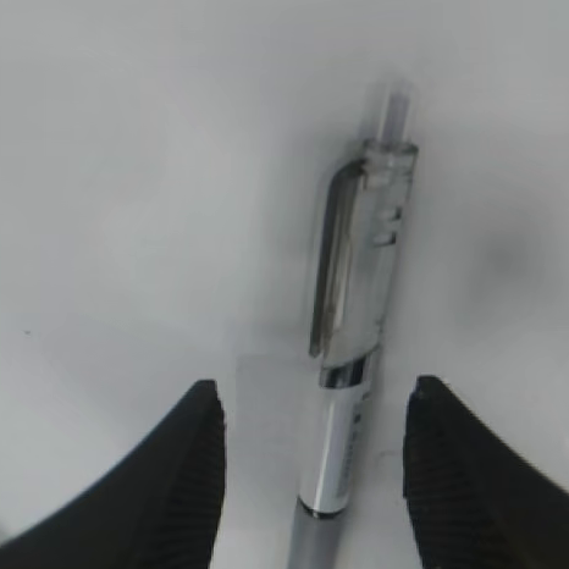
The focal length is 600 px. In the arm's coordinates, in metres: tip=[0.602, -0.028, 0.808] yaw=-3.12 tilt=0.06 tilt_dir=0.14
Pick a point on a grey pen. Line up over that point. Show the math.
Grey pen: pixel (353, 366)
Spot straight below the gripper: (311, 369)
Error right in the picture ≈ 0.009 m
Error up in the picture ≈ 0.003 m
Picture right, in the arm's axes = (cos(yaw), sin(yaw)) = (cos(-3.12), sin(-3.12)) = (-1.000, -0.022)
Picture up, in the arm's axes = (-sin(yaw), cos(yaw)) = (0.022, -1.000)
Move = error right × picture right + error up × picture up = 0.009 × (-1.000, -0.022) + 0.003 × (0.022, -1.000) = (-0.009, -0.003) m
New position = tip + move = (0.602, -0.028) + (-0.009, -0.003) = (0.593, -0.031) m
Distance to move = √((-0.009)² + (-0.003)²) = 0.009 m
Already lined up (within 0.02 m)? 0.009 < 0.02, so yes
